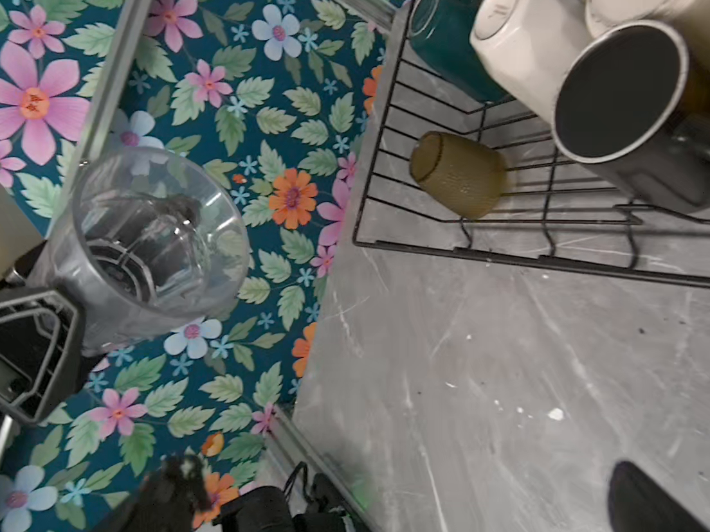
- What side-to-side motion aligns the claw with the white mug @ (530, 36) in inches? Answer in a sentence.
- The horizontal offset in the image from the tool tip to the white mug @ (530, 36) is 4.0 inches to the right.
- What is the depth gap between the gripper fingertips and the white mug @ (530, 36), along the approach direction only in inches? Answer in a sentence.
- The approach depth from the fingertips to the white mug @ (530, 36) is about 10.9 inches.
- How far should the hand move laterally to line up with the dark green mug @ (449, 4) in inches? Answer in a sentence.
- The lateral move that lines the hand up with the dark green mug @ (449, 4) is 2.2 inches to the right.
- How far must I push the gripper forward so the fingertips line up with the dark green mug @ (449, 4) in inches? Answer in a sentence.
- Moving straight along its axis, the tool tip reaches the level of the dark green mug @ (449, 4) after 15.4 inches.
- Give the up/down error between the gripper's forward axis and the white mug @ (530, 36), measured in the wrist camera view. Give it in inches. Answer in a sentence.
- In the gripper frame, the vertical correction needed to align with the white mug @ (530, 36) is 2.7 inches up.
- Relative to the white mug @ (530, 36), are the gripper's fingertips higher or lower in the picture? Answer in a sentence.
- The gripper's fingertips are lower in the picture.
